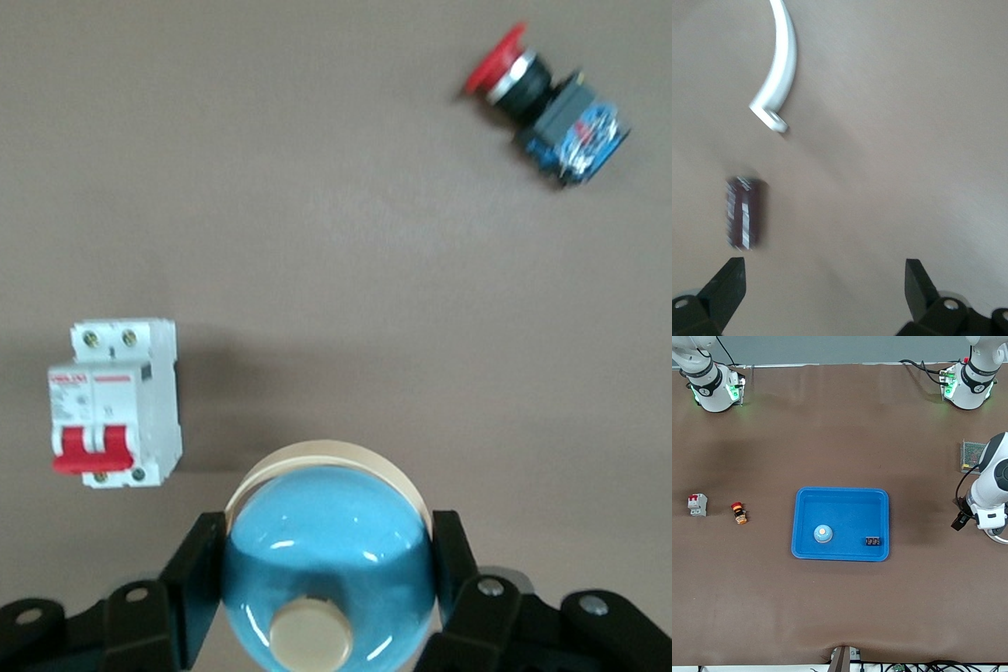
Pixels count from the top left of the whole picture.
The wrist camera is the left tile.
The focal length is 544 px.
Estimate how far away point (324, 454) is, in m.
0.145
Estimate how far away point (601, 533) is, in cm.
31.3
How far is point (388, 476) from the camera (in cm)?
14.6
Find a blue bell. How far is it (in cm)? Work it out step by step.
Position in the image: (328, 560)
Opposite edges: (224, 556), (431, 556)
Size in the image = 431 - 224 = 207 px
Actual size ~ 5.2 cm
Depth = focal length * actual size / size in the image = 544 * 5.2 / 207 = 13.7 cm
